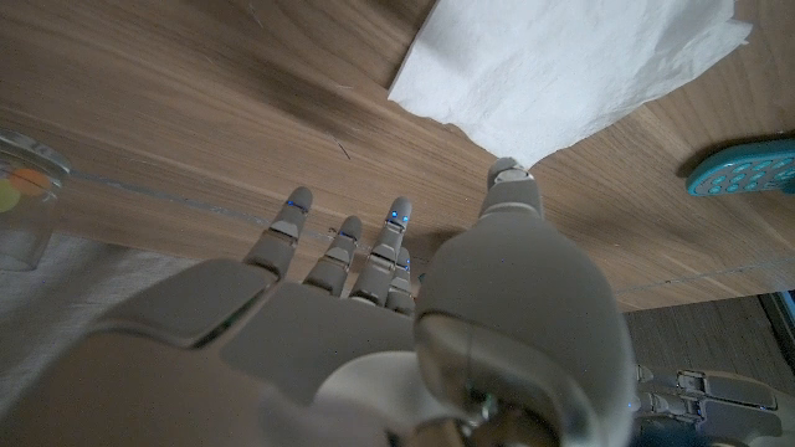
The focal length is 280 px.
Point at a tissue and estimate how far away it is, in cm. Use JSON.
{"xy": [528, 72], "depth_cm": 18.7}
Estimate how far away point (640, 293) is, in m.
0.625
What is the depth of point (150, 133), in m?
0.253
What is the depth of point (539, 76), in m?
0.189
